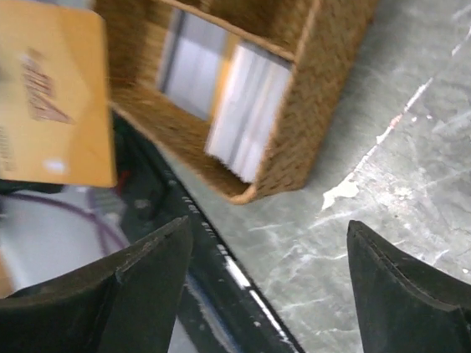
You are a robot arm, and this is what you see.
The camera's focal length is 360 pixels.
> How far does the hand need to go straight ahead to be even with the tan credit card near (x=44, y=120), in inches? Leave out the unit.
1.8
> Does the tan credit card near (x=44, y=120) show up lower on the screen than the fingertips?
no
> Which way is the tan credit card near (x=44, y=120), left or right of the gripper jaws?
left
